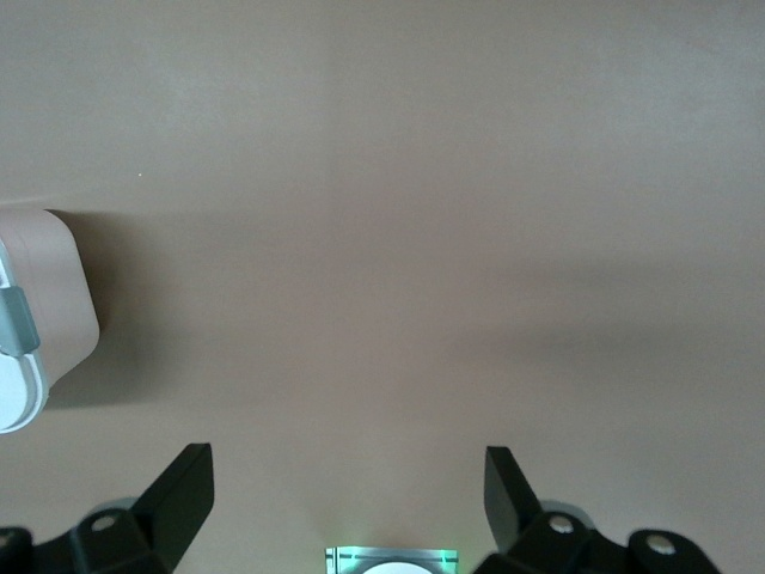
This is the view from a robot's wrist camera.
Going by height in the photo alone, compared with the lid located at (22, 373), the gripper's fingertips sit lower.
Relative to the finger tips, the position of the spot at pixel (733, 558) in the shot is lower.
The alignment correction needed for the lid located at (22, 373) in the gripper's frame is 337 mm left and 54 mm down.
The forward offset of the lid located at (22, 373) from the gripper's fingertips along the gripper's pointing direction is 276 mm.
